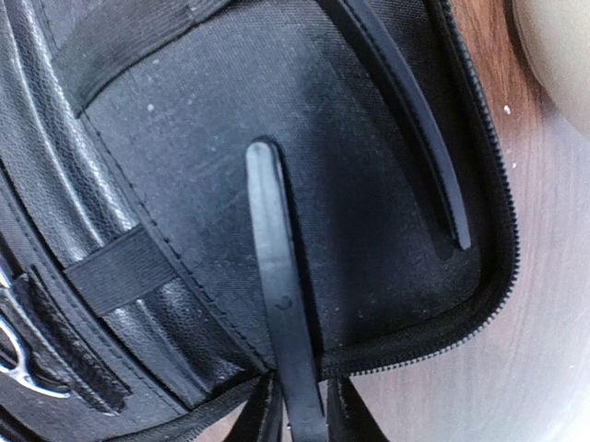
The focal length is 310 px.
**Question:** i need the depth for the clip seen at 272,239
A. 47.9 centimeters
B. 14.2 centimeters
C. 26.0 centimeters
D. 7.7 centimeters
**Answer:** D. 7.7 centimeters

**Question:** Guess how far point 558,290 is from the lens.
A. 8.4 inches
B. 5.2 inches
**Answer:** B. 5.2 inches

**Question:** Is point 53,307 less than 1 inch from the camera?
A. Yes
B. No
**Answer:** B. No

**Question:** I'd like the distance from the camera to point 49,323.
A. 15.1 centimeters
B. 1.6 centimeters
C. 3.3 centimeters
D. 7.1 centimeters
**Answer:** D. 7.1 centimeters

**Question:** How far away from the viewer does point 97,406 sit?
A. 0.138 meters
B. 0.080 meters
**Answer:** B. 0.080 meters

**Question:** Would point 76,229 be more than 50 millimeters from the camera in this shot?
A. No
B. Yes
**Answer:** B. Yes

